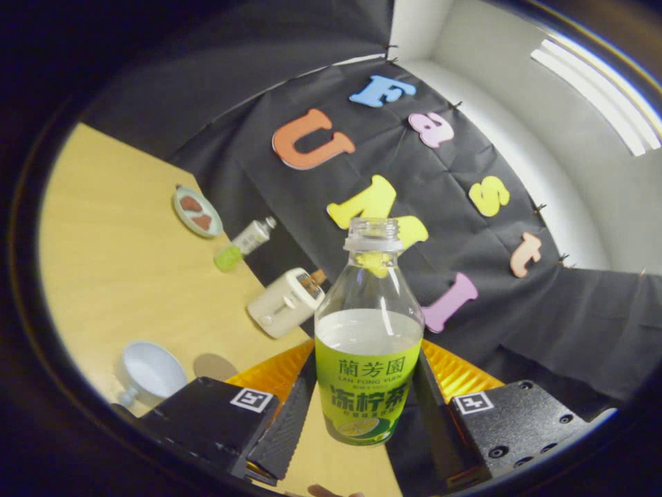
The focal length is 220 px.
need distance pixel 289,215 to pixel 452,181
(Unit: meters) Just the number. 0.729
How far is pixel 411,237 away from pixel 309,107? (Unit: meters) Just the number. 0.831
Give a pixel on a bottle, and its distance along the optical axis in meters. 368,345, 0.099 m
